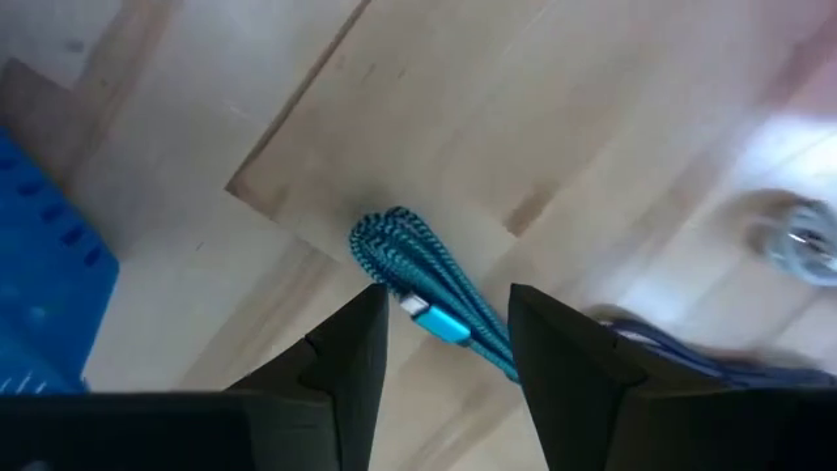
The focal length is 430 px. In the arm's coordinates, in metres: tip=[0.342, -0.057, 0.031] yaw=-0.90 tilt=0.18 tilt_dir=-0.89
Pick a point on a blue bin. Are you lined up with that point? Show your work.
Blue bin: at (59, 266)
Where the gripper would land: (434, 258)
Gap right in the image ≈ -0.097 m
Gap up in the image ≈ 0.011 m
Image right, in the arm's axes = (cos(yaw), sin(yaw)) = (cos(-0.90), sin(-0.90)) = (0.622, -0.783)
Image up, in the arm's axes = (-sin(yaw), cos(yaw)) = (0.783, 0.622)
Move = gap right × image right + gap up × image up = -0.097 × (0.622, -0.783) + 0.011 × (0.783, 0.622) = (-0.052, 0.083) m
Target = tip + move = (0.342, -0.057) + (-0.052, 0.083) = (0.290, 0.026) m
Length of the move = √((-0.052)² + 0.083²) = 0.098 m
Lined up (within 0.02 m)? 0.098 ≥ 0.02, so no
